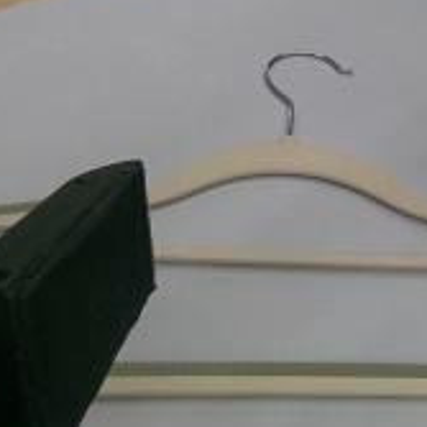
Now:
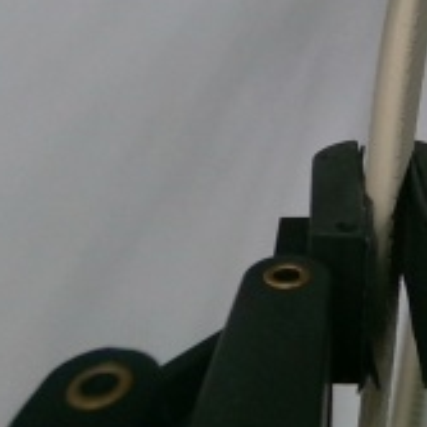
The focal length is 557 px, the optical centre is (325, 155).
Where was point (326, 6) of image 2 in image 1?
out of view
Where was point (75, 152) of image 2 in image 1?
[216, 274]
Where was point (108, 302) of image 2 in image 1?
out of view
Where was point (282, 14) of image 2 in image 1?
out of view
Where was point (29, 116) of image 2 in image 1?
[179, 210]
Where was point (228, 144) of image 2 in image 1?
[390, 332]
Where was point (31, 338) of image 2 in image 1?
out of view
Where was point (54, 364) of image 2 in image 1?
out of view
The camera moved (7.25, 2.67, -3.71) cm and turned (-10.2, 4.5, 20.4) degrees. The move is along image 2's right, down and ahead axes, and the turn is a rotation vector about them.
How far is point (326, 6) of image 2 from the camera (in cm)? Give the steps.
Match in image 1: out of view, so can't triangulate
Estimated depth ≈ 32.7 cm
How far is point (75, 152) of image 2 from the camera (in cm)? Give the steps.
Match in image 1: (216, 274)
Lens distortion: small
With the camera's turn undone = (216, 274) rotated by (10.2, -4.5, -20.4) degrees = (205, 214)
Shift in x = 205 - 75 = 130 px
Pixels from centre = 205 - 325 = -120 px
Depth = (focal length * move right - pixels from centre * move ahead) / shift = (557 * 7.25 - (-120) * (-3.71)) / 130 = (4038.25 - 445.2) / 130 = 3593.05 / 130 = 27.6 cm
